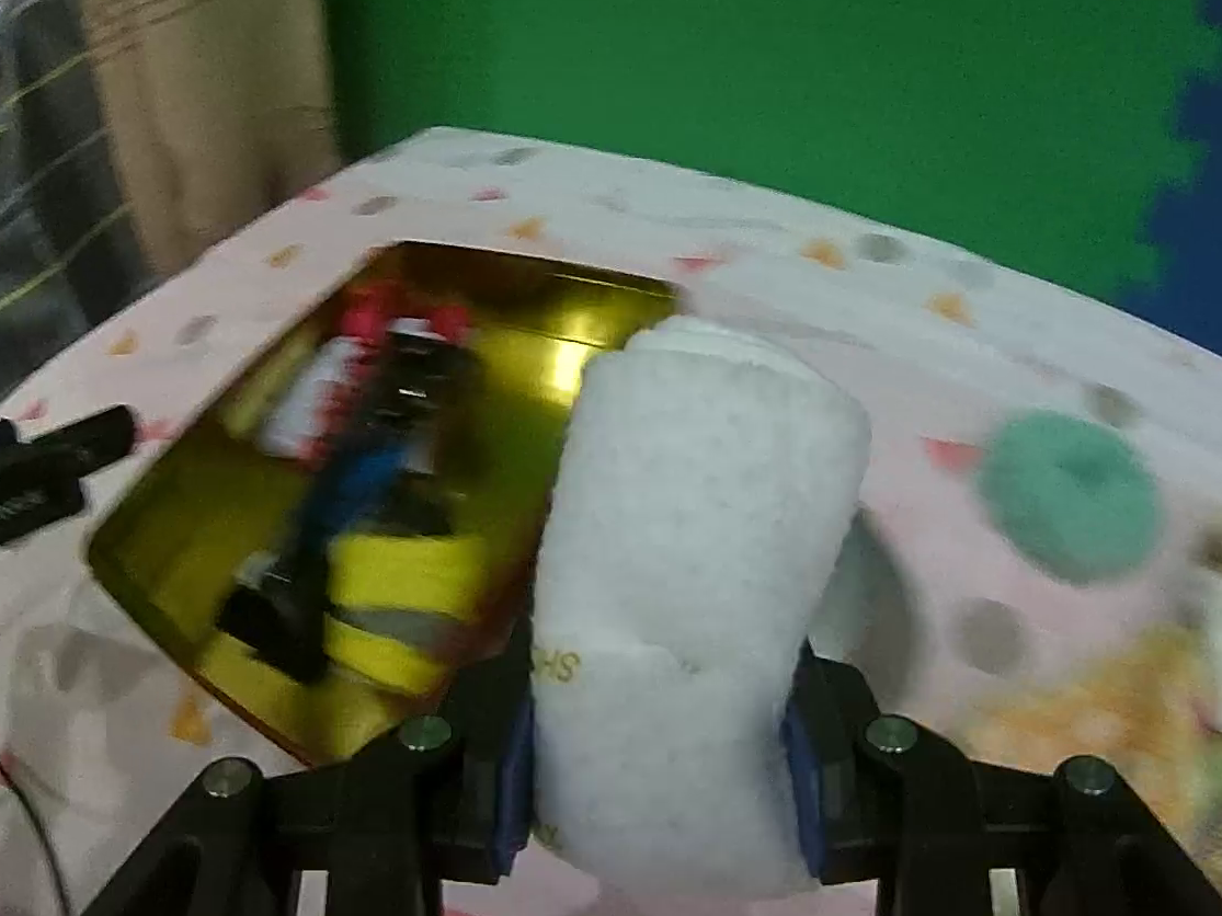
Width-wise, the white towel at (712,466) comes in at 0.039 m.
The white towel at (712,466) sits 0.090 m from the camera.
